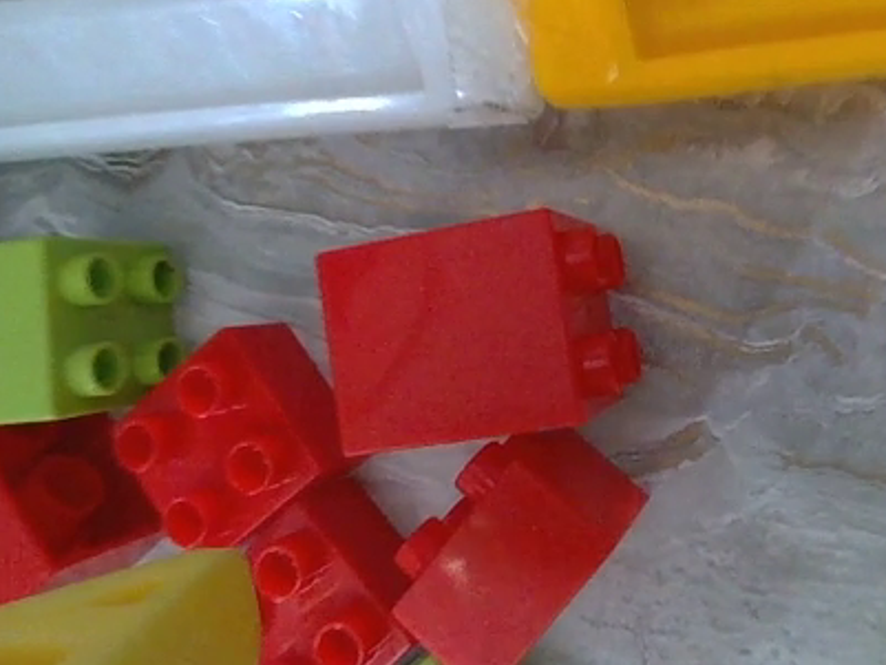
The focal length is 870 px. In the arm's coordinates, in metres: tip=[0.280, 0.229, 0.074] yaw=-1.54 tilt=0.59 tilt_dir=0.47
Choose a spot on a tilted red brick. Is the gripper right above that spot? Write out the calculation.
Tilted red brick: at (515, 557)
Where the gripper would land: (673, 488)
Error right in the image ~ -0.018 m
Error up in the image ~ -0.004 m
Image right, in the arm's axes = (cos(yaw), sin(yaw)) = (cos(-1.54), sin(-1.54)) = (0.031, -1.000)
Image up, in the arm's axes = (-sin(yaw), cos(yaw)) = (1.000, 0.031)
Move = error right * image right + error up * image up = -0.018 * (0.031, -1.000) + (-0.004) * (1.000, 0.031) = (-0.005, 0.018) m
Target = tip + move = (0.280, 0.229) + (-0.005, 0.018) = (0.275, 0.247) m
Length of the move = sqrt((-0.005)**2 + 0.018**2) = 0.019 m
Lined up (within 0.02 m)? 0.019 < 0.02, so yes
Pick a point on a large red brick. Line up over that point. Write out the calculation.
Large red brick: at (449, 328)
Where the gripper would land: (673, 488)
Error right in the image ~ -0.027 m
Error up in the image ~ 0.029 m
Image right, in the arm's axes = (cos(yaw), sin(yaw)) = (cos(-1.54), sin(-1.54)) = (0.031, -1.000)
Image up, in the arm's axes = (-sin(yaw), cos(yaw)) = (1.000, 0.031)
Move = error right * image right + error up * image up = -0.027 * (0.031, -1.000) + 0.029 * (1.000, 0.031) = (0.028, 0.028) m
Target = tip + move = (0.280, 0.229) + (0.028, 0.028) = (0.308, 0.257) m
Length of the move = sqrt(0.028**2 + 0.028**2) = 0.040 m
Lined up before the move (within 0.02 m)? 0.040 >= 0.02, so no
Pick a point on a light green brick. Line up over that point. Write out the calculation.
Light green brick: at (65, 312)
Where the gripper would land: (673, 488)
Error right in the image ~ -0.100 m
Error up in the image ~ 0.033 m
Image right, in the arm's axes = (cos(yaw), sin(yaw)) = (cos(-1.54), sin(-1.54)) = (0.031, -1.000)
Image up, in the arm's axes = (-sin(yaw), cos(yaw)) = (1.000, 0.031)
Move = error right * image right + error up * image up = -0.100 * (0.031, -1.000) + 0.033 * (1.000, 0.031) = (0.030, 0.101) m
Target = tip + move = (0.280, 0.229) + (0.030, 0.101) = (0.310, 0.330) m
Length of the move = sqrt(0.030**2 + 0.101**2) = 0.105 m
Lined up before the move (within 0.02 m)? 0.105 >= 0.02, so no
